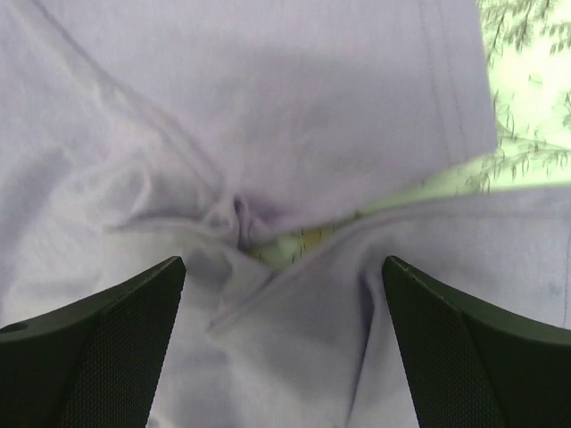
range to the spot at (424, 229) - 14.8 cm.
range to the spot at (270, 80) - 15.2 cm.
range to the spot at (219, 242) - 16.7 cm.
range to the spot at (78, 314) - 8.4 cm.
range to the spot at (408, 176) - 14.6 cm.
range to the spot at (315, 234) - 15.8 cm.
